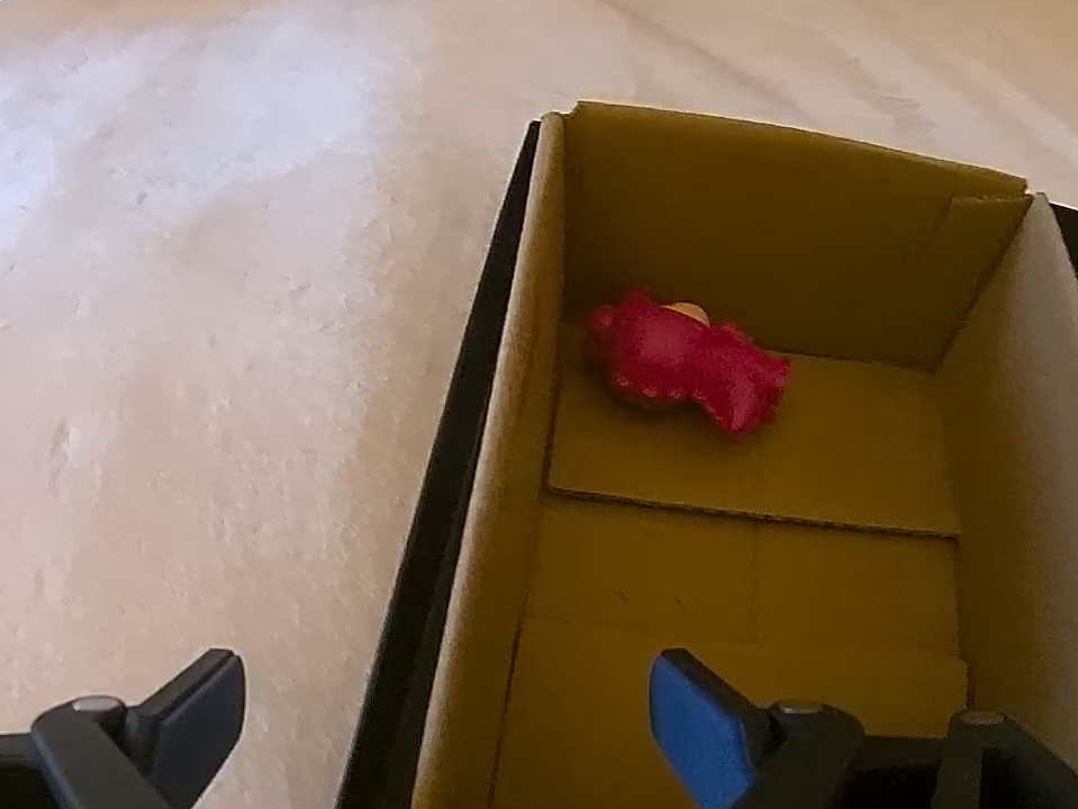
Depth of the pink toy @ x=661, y=357 from the viewer?
25.3 cm
How far is the cardboard box @ x=923, y=545 from me, looking through this camera?
24.5 cm
How much does the pink toy @ x=661, y=357 measure along its longest side?
6.6 cm
